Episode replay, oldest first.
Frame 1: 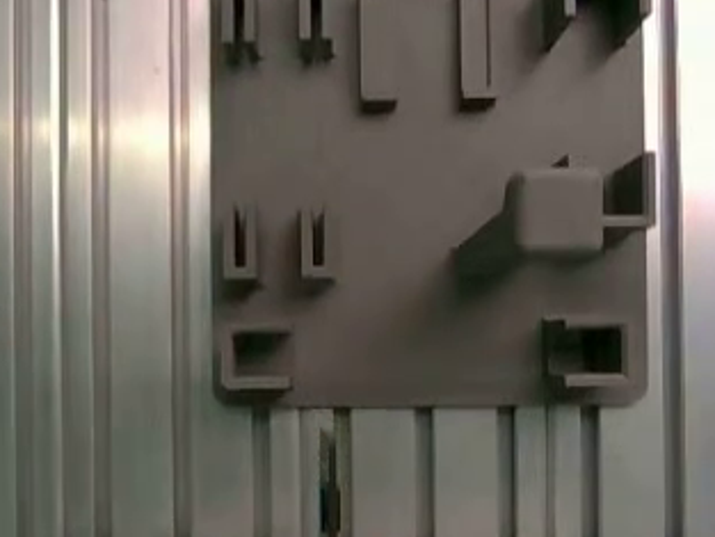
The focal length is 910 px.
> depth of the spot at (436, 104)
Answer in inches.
17.7
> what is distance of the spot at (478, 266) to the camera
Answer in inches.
16.2
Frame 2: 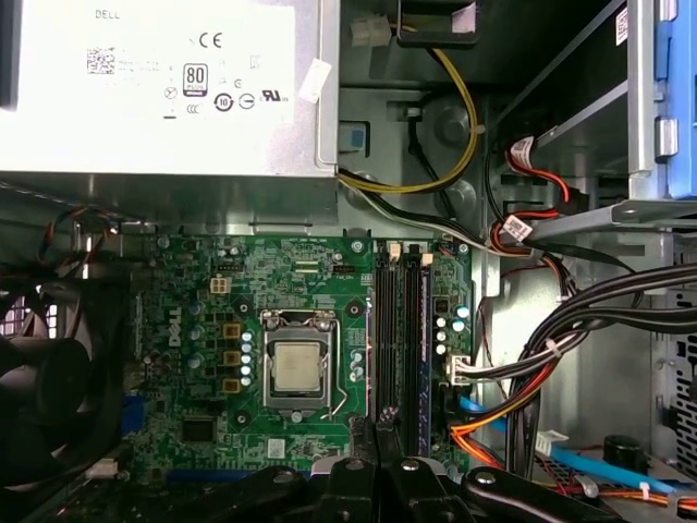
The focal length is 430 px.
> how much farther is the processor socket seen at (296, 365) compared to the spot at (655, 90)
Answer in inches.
5.2
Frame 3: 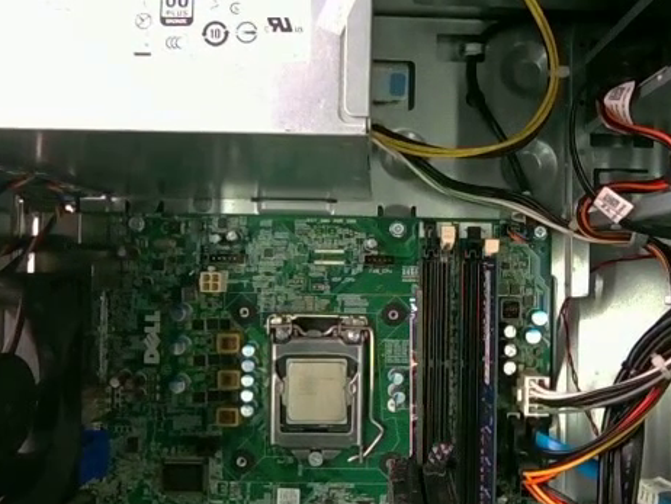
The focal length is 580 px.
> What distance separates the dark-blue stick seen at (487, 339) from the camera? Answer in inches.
10.7
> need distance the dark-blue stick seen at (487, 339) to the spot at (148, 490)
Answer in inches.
7.3
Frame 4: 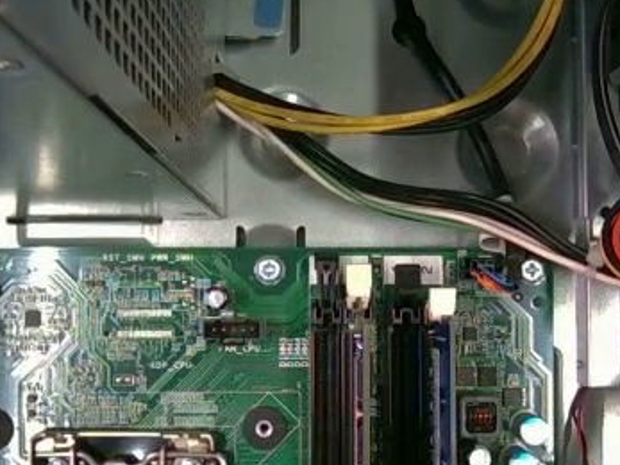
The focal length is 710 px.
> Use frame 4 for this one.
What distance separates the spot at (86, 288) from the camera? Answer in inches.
7.7
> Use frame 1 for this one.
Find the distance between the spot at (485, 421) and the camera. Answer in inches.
17.3
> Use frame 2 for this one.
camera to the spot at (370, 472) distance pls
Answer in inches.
4.2
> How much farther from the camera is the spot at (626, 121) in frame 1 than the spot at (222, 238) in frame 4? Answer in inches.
9.7
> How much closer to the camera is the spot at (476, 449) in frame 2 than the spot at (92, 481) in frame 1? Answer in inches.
6.8
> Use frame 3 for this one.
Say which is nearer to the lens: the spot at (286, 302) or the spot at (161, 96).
spot at (161, 96)
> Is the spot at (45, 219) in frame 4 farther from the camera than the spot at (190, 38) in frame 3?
Yes.
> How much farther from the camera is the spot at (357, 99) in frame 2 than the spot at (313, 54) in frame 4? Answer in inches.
3.8
